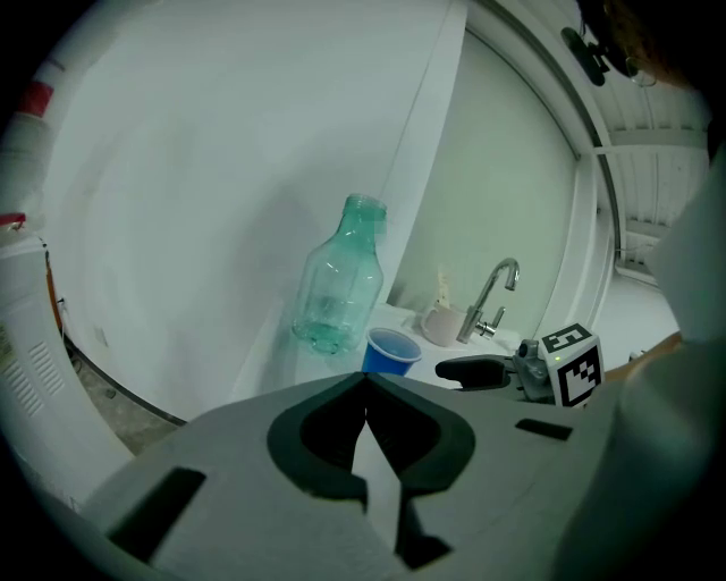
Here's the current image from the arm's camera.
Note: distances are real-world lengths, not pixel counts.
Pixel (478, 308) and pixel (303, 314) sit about 46.2 cm from each other.
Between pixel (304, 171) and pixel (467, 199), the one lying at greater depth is pixel (467, 199).
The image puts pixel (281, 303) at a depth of 31.3 cm.
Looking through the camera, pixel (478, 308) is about 43.9 cm away.
